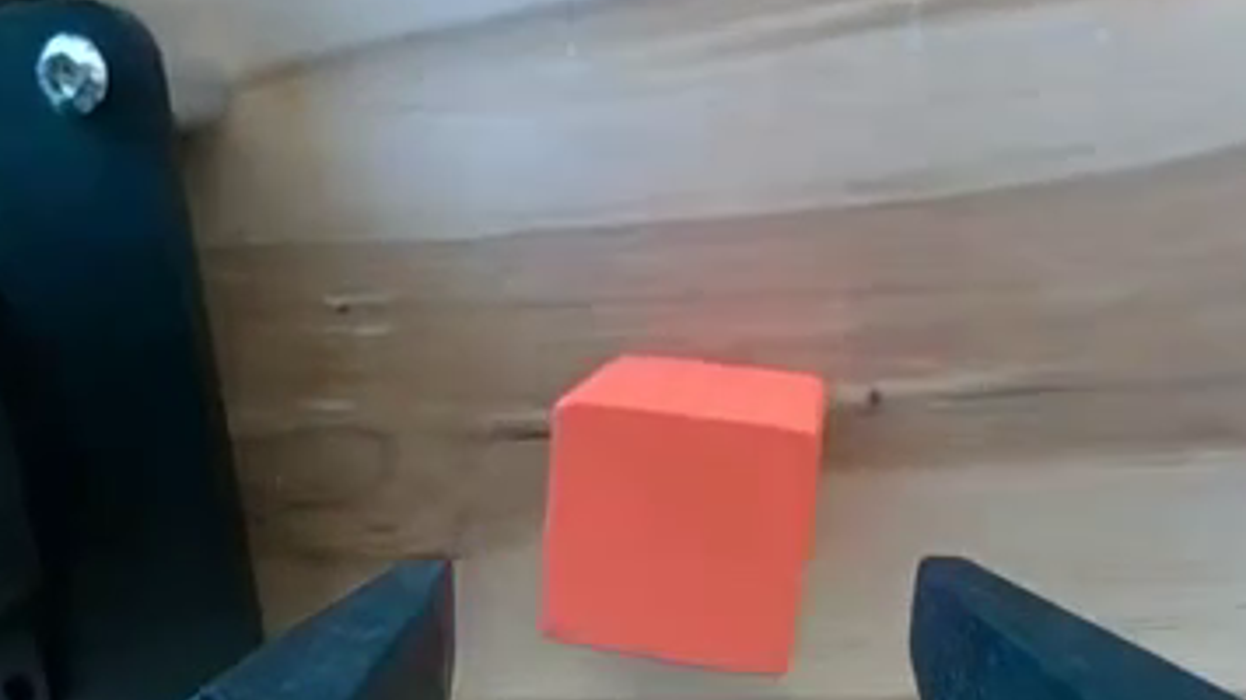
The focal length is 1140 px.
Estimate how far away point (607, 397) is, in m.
0.130
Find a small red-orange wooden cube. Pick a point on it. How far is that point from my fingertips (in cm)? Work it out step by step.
Where the fingertips would meet: pixel (703, 615), depth ≈ 11.0 cm
Small red-orange wooden cube: pixel (680, 498), depth ≈ 12.7 cm
Ahead = object depth - fingertip depth = 12.7 - 11.0 = 1.7 cm
Right of the fingertips ≈ -0.1 cm
Down from the fingertips ≈ -1.0 cm
Distance = √(ahead² + right² + down²) = √(1.7² + (-0.1)² + (-1.0)²) = 2.0 cm
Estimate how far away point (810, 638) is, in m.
0.157
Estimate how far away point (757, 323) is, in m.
0.150
